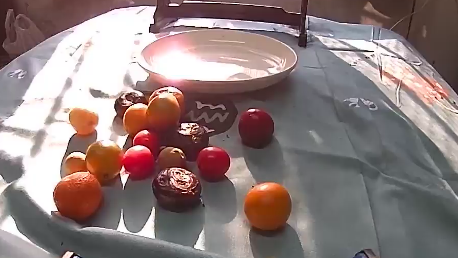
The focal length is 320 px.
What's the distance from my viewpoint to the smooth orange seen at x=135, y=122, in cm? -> 34.5 cm
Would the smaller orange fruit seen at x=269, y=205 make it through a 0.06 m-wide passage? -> Yes
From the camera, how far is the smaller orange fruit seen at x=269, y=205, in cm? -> 23.9 cm
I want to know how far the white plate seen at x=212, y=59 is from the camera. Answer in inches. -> 21.0 in
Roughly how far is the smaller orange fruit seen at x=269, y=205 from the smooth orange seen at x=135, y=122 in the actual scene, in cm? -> 18.7 cm
